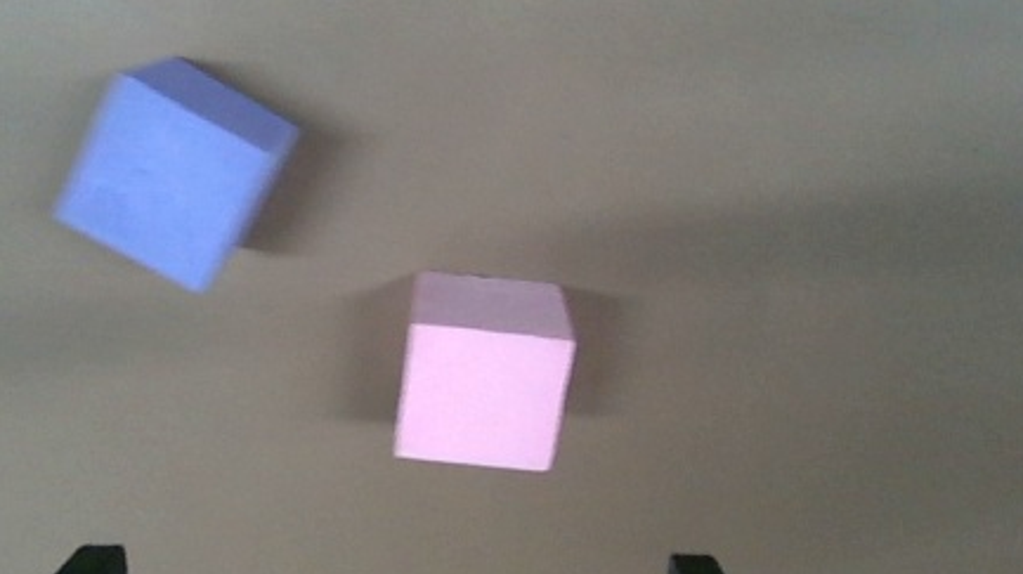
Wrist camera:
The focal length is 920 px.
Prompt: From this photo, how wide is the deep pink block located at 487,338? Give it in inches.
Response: about 2.4 in

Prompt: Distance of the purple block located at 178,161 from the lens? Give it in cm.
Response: about 32.5 cm

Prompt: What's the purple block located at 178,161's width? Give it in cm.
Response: about 6.4 cm

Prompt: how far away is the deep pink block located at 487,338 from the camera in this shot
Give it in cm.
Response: about 34.1 cm

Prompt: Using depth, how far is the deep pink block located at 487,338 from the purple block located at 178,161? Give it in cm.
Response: about 12.9 cm

